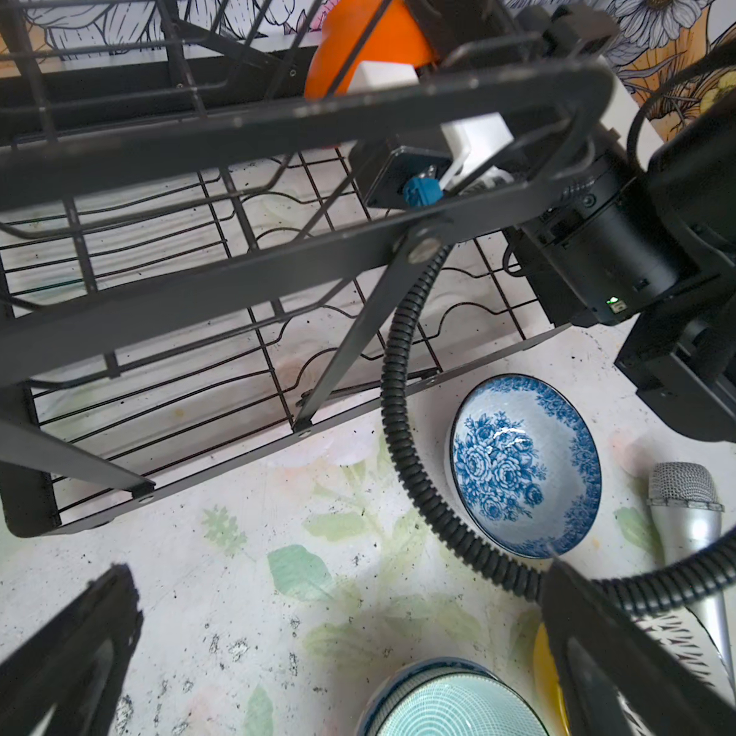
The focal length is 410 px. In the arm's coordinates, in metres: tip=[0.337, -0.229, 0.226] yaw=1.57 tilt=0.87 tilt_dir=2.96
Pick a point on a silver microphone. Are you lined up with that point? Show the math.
Silver microphone: at (681, 499)
Spot straight below the gripper: (275, 552)
Error right in the picture: about 0.318 m
Error up in the picture: about 0.032 m
Picture right, in the arm's axes = (cos(yaw), sin(yaw)) = (cos(1.57), sin(1.57)) = (0.001, 1.000)
Picture up, in the arm's axes = (-sin(yaw), cos(yaw)) = (-1.000, 0.001)
Move = error right * picture right + error up * picture up = 0.318 * (0.001, 1.000) + 0.032 * (-1.000, 0.001) = (-0.032, 0.318) m
Goal = tip + move = (0.337, -0.229) + (-0.032, 0.318) = (0.305, 0.089) m
Distance to move = sqrt((-0.032)^2 + 0.318^2) = 0.320 m
Lined up (within 0.02 m)? 0.320 >= 0.02, so no
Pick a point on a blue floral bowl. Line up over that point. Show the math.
Blue floral bowl: at (525, 468)
Spot straight below the gripper: (275, 552)
Error right in the picture: about 0.200 m
Error up in the picture: about 0.055 m
Picture right, in the arm's axes = (cos(yaw), sin(yaw)) = (cos(1.57), sin(1.57)) = (0.001, 1.000)
Picture up, in the arm's axes = (-sin(yaw), cos(yaw)) = (-1.000, 0.001)
Move = error right * picture right + error up * picture up = 0.200 * (0.001, 1.000) + 0.055 * (-1.000, 0.001) = (-0.055, 0.200) m
Goal = tip + move = (0.337, -0.229) + (-0.055, 0.200) = (0.282, -0.029) m
Distance to move = sqrt((-0.055)^2 + 0.200^2) = 0.207 m
Lined up already (within 0.02 m)? 0.207 >= 0.02, so no
